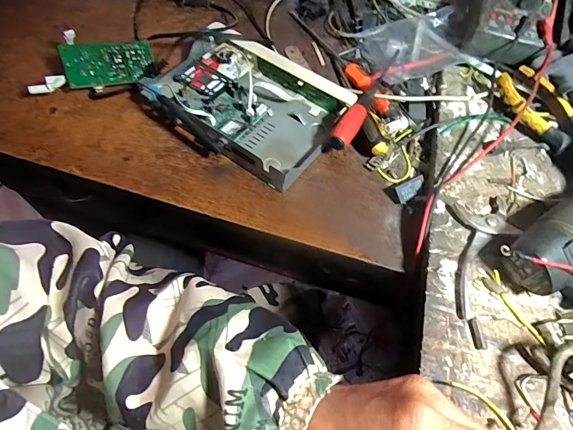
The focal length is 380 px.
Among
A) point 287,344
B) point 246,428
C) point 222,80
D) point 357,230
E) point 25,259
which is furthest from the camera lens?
point 222,80

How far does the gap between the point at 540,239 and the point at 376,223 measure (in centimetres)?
14.8

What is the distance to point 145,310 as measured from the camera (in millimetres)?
303

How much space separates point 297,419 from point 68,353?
208 millimetres

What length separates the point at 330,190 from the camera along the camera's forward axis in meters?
0.425

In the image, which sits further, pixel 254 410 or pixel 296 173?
pixel 296 173

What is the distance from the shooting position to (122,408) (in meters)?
0.273

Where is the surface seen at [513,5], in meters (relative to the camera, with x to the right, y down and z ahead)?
(0.278, -0.256, 0.468)

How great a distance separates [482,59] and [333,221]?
0.971 ft

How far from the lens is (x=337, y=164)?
44.2 centimetres

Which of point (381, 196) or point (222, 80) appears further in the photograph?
point (222, 80)

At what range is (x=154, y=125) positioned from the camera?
0.457 meters

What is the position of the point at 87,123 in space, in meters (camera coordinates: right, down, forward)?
(-0.234, -0.108, 0.449)

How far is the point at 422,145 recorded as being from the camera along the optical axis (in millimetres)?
450

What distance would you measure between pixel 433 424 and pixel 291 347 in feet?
0.328

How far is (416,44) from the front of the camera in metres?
0.511

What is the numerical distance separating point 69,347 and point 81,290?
0.051 meters

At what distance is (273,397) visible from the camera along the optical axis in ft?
0.793

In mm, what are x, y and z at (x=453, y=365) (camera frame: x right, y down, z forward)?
(131, 118, 299)

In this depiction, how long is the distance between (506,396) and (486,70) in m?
0.376

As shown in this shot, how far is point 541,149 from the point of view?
0.414 m

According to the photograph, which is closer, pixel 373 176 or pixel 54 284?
pixel 54 284

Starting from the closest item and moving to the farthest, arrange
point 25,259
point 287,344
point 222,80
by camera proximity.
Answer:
point 287,344
point 25,259
point 222,80
